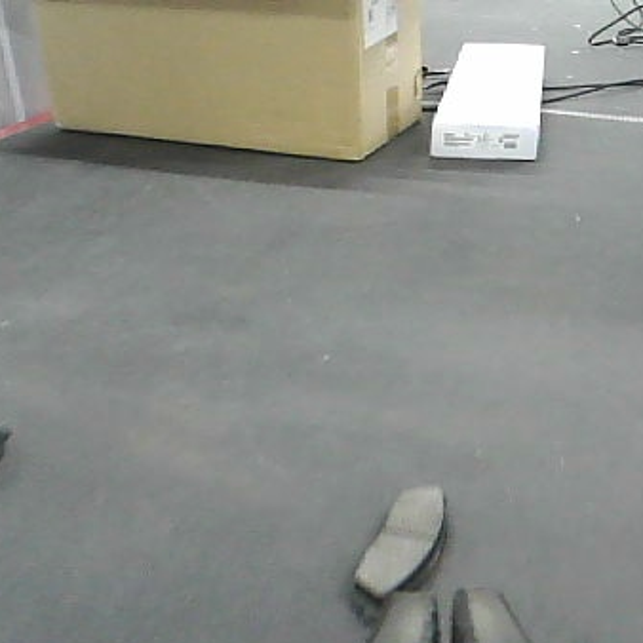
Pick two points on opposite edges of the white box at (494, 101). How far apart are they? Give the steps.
True size ≈ 13.4 cm
Edges: (442, 99), (539, 103)
Apparent size = √((539 - 442)² + (103 - 99)²) = 97 px
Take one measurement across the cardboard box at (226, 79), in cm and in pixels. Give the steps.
True size ≈ 49.8 cm
Edges: (50, 79), (419, 79)
Apparent size = 419 - 50 = 369 px
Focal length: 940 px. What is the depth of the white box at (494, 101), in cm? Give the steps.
Depth = focal length × true size / apparent size = 940 × 13.4 / 97 = 129.9 cm
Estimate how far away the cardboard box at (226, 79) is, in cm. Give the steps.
Depth = focal length × true size / apparent size = 940 × 49.8 / 369 = 126.9 cm
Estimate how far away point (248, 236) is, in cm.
97.2
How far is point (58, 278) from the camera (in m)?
0.87
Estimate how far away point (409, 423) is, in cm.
65.7
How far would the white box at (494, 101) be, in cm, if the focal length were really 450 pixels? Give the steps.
Depth = focal length × true size / apparent size = 450 × 13.4 / 97 = 62.2 cm
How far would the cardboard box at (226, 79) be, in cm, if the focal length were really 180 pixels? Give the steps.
Depth = focal length × true size / apparent size = 180 × 49.8 / 369 = 24.3 cm
